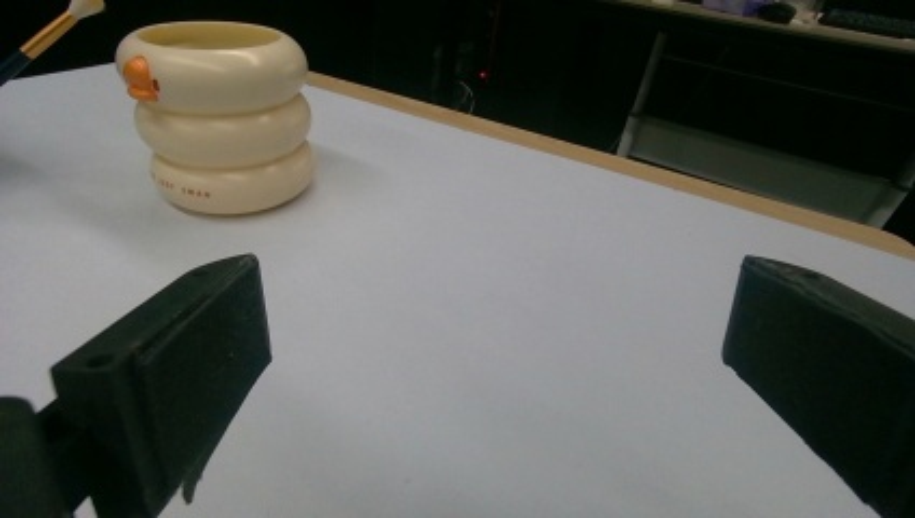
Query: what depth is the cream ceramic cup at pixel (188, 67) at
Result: It's roughly 237 millimetres from the lens.
